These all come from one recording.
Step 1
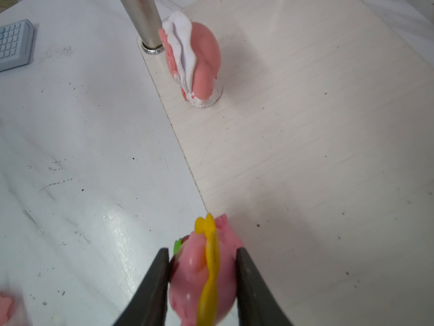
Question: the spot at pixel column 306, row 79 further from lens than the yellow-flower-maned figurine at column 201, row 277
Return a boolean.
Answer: True

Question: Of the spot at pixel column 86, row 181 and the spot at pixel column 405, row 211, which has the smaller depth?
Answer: The spot at pixel column 405, row 211 is closest.

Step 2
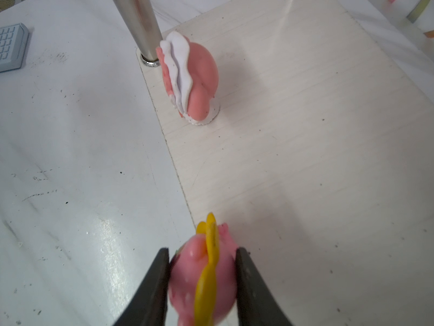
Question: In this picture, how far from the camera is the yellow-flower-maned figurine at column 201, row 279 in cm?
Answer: Its depth is about 6.9 cm.

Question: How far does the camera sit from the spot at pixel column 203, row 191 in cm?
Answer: 14.2 cm.

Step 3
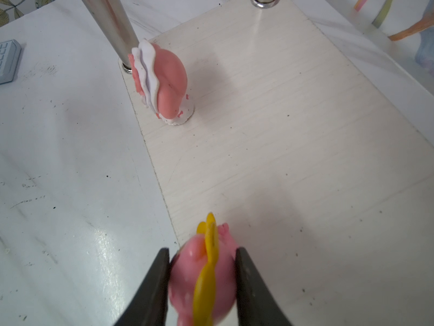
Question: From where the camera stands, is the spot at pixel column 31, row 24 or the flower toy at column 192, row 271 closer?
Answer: That's the flower toy at column 192, row 271.

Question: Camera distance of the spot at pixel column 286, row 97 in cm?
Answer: About 16.6 cm.

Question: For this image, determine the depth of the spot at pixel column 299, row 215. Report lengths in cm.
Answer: 13.8 cm or so.

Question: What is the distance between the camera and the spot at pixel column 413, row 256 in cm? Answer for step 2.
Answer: Its depth is about 12.5 cm.

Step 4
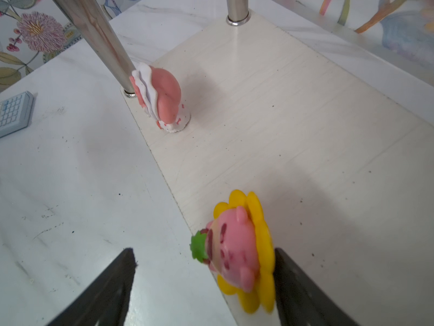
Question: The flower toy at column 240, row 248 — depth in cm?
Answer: The flower toy at column 240, row 248 sits about 8.9 cm away.

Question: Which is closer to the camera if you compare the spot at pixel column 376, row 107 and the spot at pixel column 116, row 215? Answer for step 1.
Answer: Looks like the spot at pixel column 376, row 107.

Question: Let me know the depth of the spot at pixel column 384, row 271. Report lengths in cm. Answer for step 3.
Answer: 12.6 cm, roughly.

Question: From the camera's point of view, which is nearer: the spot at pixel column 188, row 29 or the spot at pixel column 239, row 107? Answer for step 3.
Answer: the spot at pixel column 239, row 107

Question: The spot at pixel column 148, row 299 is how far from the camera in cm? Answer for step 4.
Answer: Around 19.3 cm.

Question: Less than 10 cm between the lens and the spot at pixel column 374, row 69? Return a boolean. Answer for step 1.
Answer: False

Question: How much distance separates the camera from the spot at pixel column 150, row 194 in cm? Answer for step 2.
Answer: I'd estimate 20.9 cm.

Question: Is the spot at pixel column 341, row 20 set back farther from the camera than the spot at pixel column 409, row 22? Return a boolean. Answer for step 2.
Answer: False

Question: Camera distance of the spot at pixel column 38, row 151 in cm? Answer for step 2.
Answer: About 23.1 cm.

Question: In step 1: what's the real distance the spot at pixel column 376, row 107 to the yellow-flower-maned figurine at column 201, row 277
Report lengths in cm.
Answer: ~16.7 cm

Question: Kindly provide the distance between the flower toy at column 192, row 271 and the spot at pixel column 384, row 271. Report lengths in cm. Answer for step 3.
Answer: Just about 12.6 cm.

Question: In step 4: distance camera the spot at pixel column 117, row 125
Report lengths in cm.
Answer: Depth: 28.6 cm.

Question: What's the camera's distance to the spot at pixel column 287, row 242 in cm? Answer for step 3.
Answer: About 13.3 cm.

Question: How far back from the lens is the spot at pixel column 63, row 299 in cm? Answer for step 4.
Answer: About 20.3 cm.

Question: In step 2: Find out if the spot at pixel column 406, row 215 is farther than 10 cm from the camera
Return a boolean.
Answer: True

